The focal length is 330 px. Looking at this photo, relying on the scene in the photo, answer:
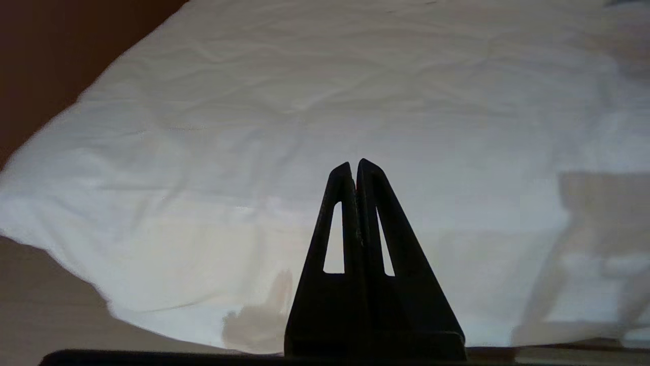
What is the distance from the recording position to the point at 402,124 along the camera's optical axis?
40.9cm

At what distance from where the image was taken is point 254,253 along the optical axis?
0.381m

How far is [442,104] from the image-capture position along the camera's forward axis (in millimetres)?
440

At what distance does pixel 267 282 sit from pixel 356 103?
0.854 ft

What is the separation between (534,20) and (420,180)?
1.838 feet

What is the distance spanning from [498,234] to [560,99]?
0.241 meters

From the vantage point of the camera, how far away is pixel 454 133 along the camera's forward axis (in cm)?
39.3

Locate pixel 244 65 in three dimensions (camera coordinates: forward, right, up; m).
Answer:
(0.535, -0.134, 0.197)

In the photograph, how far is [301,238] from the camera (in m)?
0.362

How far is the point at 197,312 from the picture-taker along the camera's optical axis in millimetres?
453

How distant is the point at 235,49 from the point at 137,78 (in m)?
0.169

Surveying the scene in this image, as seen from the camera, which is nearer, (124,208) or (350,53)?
(124,208)

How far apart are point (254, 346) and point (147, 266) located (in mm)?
189

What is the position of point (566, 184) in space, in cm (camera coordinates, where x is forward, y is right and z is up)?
(34.4, 25.3, 0.2)

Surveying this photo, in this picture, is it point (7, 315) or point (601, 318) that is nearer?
point (601, 318)

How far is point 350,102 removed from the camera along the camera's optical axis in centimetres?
44.9

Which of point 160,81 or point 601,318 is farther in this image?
point 160,81

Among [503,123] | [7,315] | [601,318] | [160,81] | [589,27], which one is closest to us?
[601,318]

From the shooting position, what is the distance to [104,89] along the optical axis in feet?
1.629

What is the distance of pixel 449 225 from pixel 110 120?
1.445 feet

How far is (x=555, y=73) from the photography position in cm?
49.9

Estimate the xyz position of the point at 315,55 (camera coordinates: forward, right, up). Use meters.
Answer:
(0.566, -0.018, 0.226)

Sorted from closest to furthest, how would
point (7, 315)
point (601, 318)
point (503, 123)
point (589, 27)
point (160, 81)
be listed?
point (601, 318), point (503, 123), point (160, 81), point (589, 27), point (7, 315)
